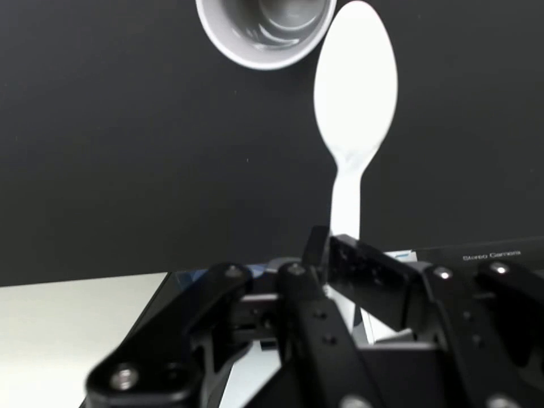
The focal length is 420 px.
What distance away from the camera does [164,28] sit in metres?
0.388

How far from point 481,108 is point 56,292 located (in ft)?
4.380

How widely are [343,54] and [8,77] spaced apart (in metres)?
0.410

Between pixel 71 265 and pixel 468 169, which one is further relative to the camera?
pixel 71 265

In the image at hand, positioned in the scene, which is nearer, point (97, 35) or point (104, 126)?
point (97, 35)

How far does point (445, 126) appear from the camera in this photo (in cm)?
38.6

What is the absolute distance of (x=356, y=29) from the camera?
187 mm

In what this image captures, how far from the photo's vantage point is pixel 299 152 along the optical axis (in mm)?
420

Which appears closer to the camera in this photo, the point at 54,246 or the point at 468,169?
the point at 468,169

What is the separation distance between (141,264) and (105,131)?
0.575 ft

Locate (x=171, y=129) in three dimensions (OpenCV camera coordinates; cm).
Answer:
(-10.6, -7.8, 43.3)

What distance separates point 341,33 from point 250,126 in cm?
23.5

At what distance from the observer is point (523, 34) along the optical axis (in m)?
0.344

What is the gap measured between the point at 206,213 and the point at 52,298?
3.436ft

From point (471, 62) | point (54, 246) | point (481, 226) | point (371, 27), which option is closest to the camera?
point (371, 27)

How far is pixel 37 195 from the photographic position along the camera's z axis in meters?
0.504

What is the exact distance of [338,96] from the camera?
190 mm

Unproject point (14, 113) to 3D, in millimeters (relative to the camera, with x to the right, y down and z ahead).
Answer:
(-290, -102, 457)

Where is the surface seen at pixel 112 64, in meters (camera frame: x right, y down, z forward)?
(-0.160, -0.140, 0.413)

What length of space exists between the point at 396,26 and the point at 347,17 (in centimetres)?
19.4

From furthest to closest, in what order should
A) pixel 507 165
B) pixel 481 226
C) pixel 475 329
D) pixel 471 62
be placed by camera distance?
pixel 481 226 > pixel 507 165 > pixel 471 62 > pixel 475 329

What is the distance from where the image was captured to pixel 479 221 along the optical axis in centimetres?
42.1

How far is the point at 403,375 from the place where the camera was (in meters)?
0.089
